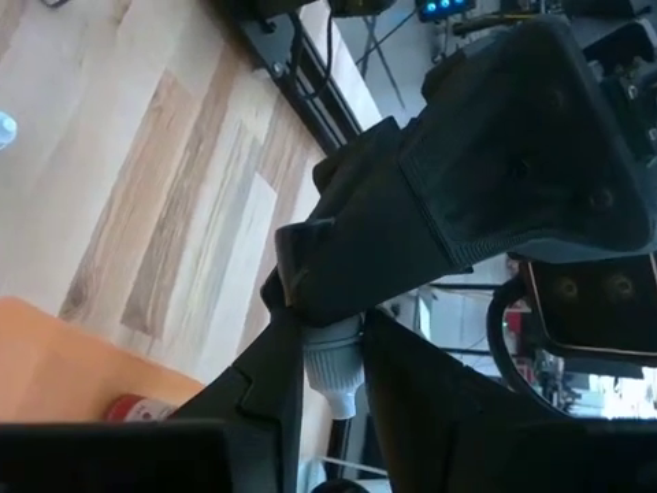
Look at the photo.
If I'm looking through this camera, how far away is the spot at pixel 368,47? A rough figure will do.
Depth: 307 centimetres.
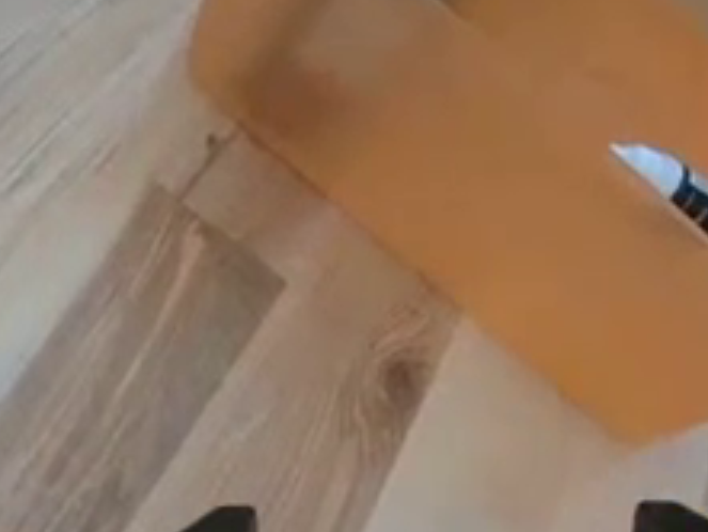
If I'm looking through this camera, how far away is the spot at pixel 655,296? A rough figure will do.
Depth: 24 centimetres.
